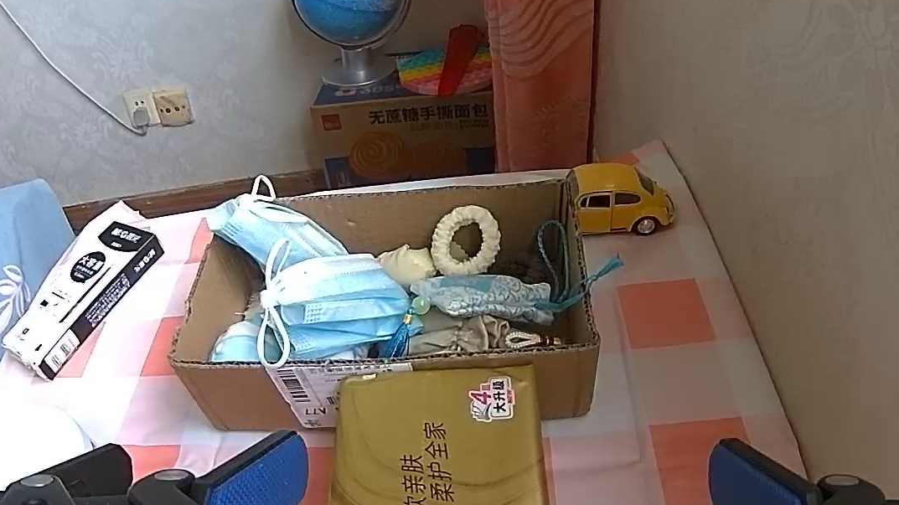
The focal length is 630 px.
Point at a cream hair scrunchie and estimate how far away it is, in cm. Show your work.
Position in the image: (469, 214)
Endpoints: (431, 240), (499, 240)
Size in pixels = 499 - 431 = 68 px
True size ~ 4.2 cm
Depth = focal length * true size / size in pixels = 630 * 4.2 / 68 = 38.9 cm
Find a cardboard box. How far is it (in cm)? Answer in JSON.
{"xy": [236, 395], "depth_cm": 31.0}
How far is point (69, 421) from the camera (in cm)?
26.3
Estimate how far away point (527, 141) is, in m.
0.898
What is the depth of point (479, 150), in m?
1.096
